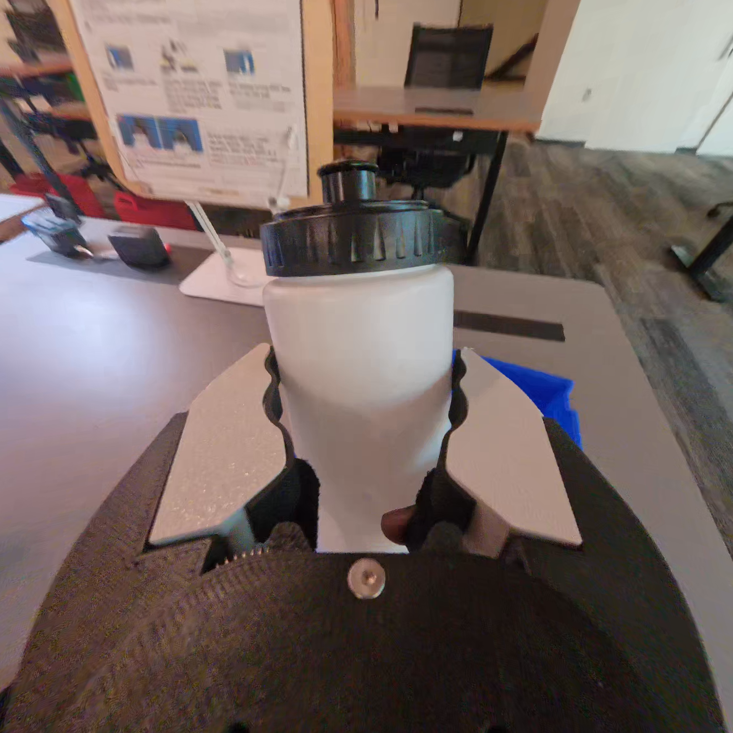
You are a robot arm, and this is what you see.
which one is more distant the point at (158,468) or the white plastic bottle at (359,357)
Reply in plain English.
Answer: When the point at (158,468) and the white plastic bottle at (359,357) are compared by camera distance, the farther is the white plastic bottle at (359,357).
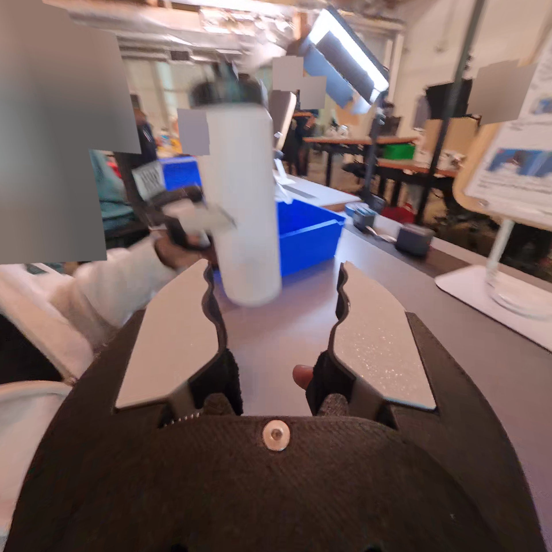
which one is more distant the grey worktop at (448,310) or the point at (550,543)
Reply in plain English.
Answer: When the grey worktop at (448,310) and the point at (550,543) are compared by camera distance, the farther is the grey worktop at (448,310).
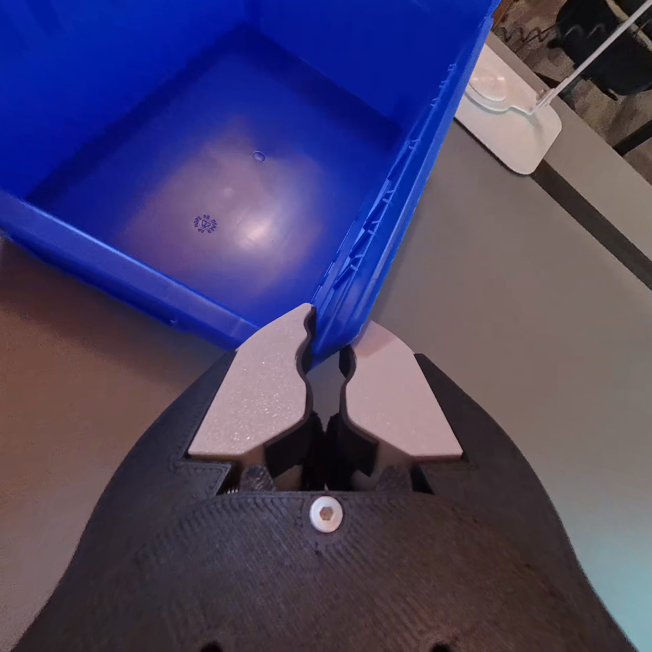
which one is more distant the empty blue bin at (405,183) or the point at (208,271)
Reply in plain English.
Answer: When the empty blue bin at (405,183) and the point at (208,271) are compared by camera distance, the farther is the point at (208,271).
